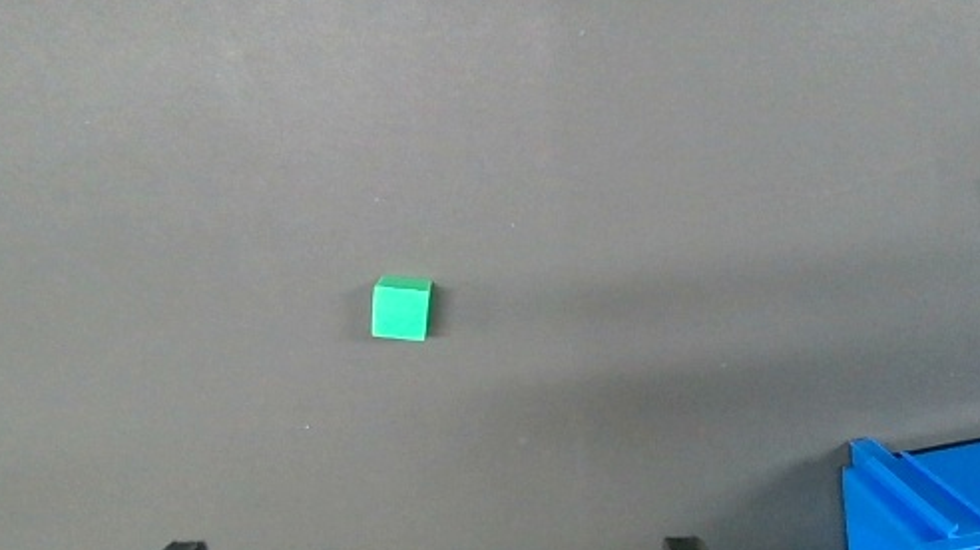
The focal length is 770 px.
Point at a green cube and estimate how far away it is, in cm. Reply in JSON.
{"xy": [399, 299], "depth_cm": 53.4}
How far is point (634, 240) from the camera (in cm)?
54.6
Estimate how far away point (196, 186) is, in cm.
53.3
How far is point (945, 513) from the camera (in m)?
0.473
